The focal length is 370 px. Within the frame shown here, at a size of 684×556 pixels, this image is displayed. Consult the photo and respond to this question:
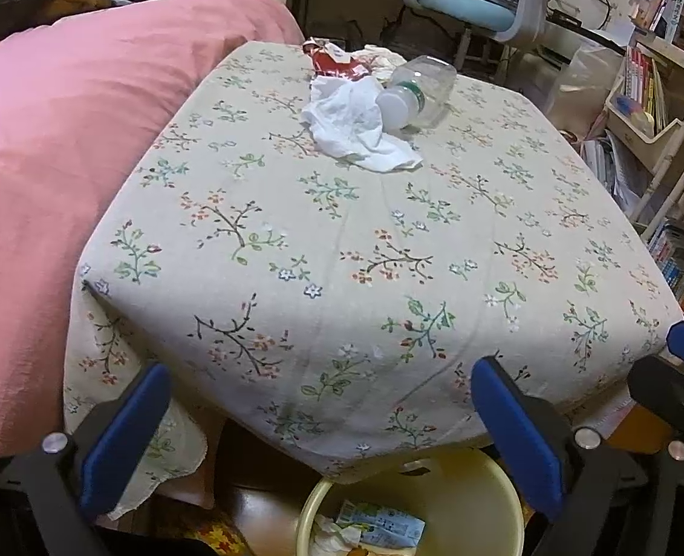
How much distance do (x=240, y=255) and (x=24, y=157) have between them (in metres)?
0.202

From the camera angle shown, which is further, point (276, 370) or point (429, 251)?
point (429, 251)

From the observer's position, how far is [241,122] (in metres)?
0.319

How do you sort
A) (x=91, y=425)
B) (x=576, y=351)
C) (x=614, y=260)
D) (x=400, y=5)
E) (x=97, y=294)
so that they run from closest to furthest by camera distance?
(x=91, y=425)
(x=97, y=294)
(x=576, y=351)
(x=614, y=260)
(x=400, y=5)

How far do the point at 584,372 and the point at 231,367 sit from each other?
0.244 metres

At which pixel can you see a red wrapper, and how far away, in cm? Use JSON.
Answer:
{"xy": [336, 58], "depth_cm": 40.3}

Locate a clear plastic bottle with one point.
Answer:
(417,94)

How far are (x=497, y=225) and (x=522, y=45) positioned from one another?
0.834 meters

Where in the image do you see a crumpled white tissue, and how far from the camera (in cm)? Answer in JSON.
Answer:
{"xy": [355, 130], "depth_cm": 31.2}

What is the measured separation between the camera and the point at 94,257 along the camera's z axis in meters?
0.186

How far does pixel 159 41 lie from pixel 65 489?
50.6cm

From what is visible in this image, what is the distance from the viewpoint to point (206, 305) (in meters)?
0.189

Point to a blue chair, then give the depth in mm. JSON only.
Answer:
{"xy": [479, 0], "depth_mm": 737}

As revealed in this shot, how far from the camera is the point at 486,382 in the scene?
0.332ft

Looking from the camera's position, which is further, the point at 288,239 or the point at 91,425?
the point at 288,239

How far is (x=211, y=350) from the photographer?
0.196 meters

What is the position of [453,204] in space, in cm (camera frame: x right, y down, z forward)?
(9.0, -5.8, 28.6)

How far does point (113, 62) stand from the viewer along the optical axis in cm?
30.6

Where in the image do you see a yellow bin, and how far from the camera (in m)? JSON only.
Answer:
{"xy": [472, 551], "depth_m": 0.329}

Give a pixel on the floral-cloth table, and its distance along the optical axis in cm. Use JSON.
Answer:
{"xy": [381, 240], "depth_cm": 24.2}

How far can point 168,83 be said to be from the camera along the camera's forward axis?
34.7 cm

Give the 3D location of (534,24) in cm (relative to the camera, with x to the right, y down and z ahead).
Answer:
(51.2, -64.0, 69.6)

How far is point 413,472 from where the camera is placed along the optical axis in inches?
16.09
